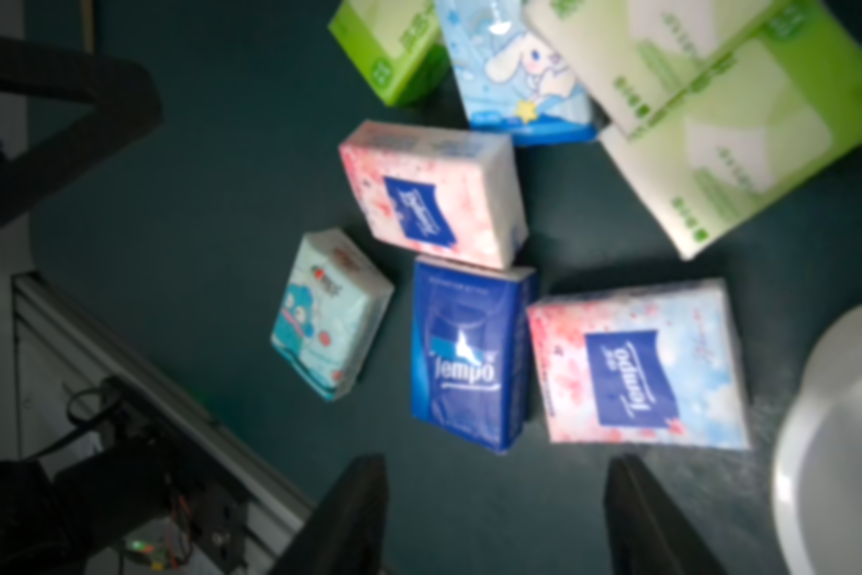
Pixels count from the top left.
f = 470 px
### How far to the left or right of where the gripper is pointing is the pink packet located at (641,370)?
Right 5.4 cm.

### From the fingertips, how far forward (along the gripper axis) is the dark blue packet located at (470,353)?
Approximately 9.7 cm.

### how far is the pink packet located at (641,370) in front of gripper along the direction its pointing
Approximately 6.9 cm.

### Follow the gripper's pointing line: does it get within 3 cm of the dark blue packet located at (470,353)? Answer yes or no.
No.

